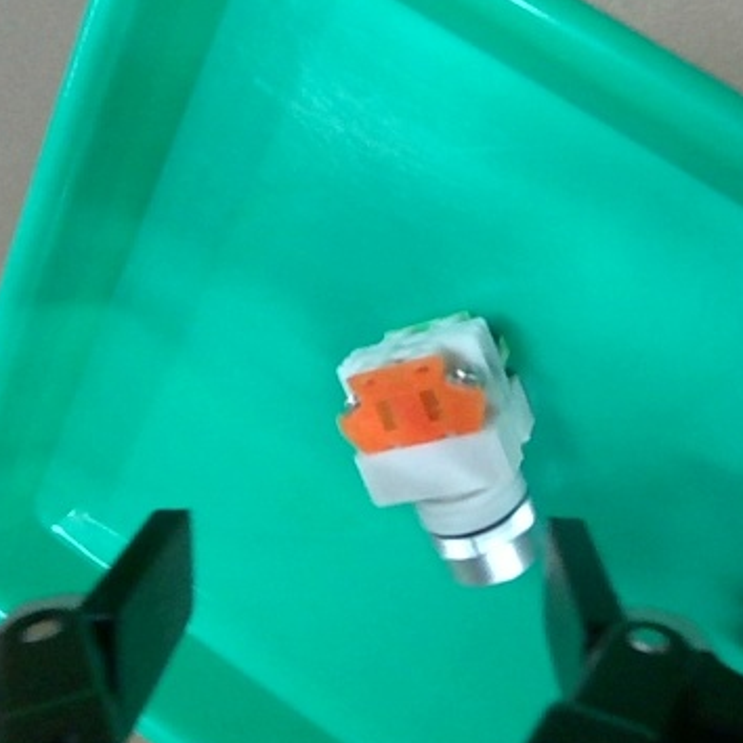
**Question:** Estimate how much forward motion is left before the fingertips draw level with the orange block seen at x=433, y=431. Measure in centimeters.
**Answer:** 2.5 centimeters

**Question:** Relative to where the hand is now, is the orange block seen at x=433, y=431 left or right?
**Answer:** right

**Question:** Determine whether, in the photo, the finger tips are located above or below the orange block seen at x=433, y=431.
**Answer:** below

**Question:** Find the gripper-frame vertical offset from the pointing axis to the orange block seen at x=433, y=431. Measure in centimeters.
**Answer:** up 2.4 centimeters

